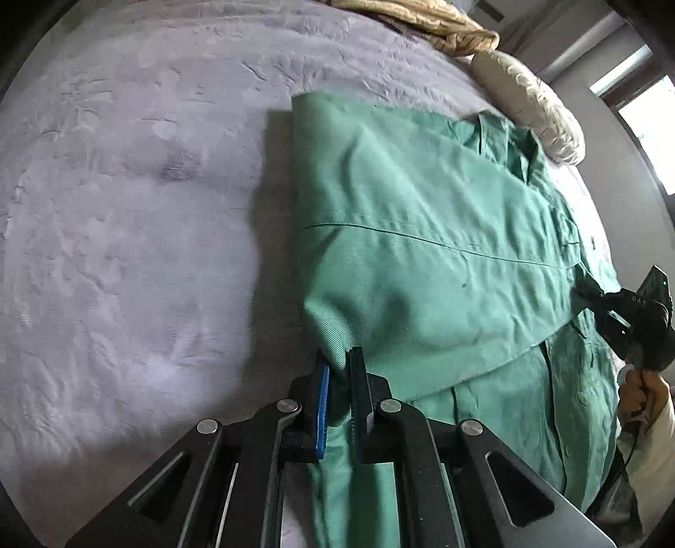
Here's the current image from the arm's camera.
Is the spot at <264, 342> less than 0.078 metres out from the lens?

No

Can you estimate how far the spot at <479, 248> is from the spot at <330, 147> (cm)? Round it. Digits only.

13

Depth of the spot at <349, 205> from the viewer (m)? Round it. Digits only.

0.13

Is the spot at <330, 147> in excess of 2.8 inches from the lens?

Yes

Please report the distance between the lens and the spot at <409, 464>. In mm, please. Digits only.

51

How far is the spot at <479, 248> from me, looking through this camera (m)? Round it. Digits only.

0.17

